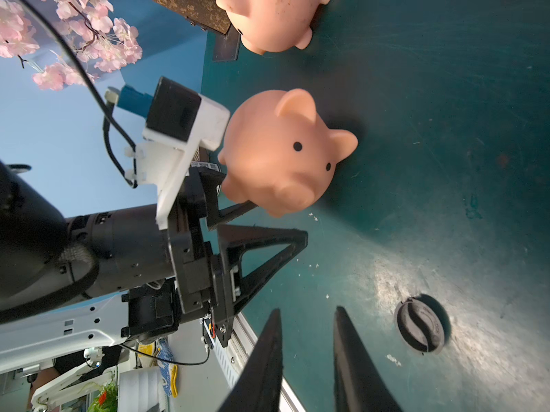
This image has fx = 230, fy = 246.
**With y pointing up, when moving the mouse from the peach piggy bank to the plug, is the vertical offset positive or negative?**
negative

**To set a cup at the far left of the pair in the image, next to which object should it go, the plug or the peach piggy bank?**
the peach piggy bank

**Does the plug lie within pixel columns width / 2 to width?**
yes

